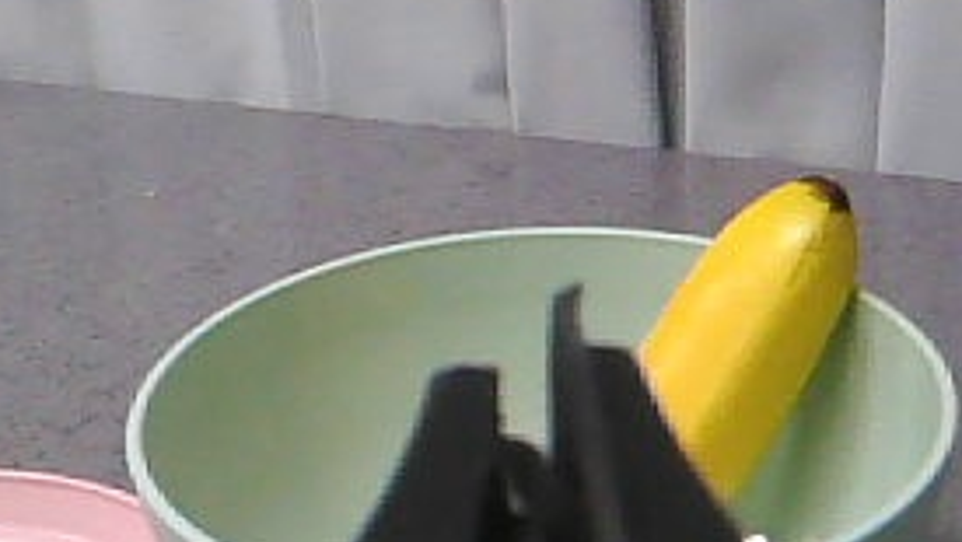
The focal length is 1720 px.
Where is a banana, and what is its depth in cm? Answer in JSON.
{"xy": [739, 337], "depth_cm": 44.5}
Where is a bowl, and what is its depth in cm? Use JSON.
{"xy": [274, 417], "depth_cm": 47.1}
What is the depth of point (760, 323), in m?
0.445
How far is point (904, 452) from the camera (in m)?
0.429
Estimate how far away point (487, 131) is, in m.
0.919
